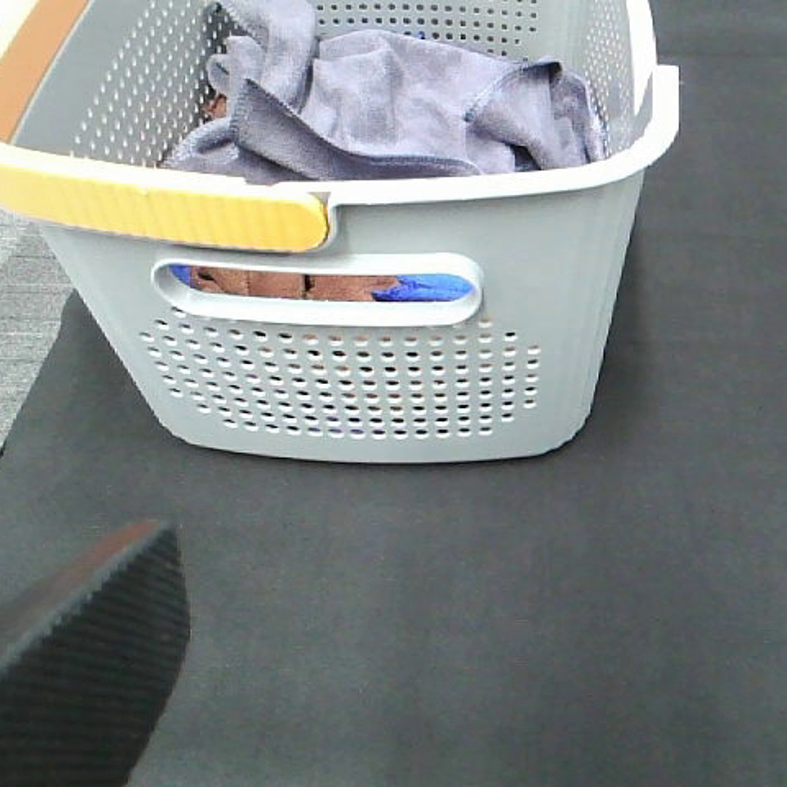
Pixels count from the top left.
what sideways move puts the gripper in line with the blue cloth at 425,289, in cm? 3.2 left
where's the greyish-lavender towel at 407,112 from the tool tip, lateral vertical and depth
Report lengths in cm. 5.0 left / 3.7 up / 41.9 forward
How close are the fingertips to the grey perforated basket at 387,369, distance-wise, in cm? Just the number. 22.8
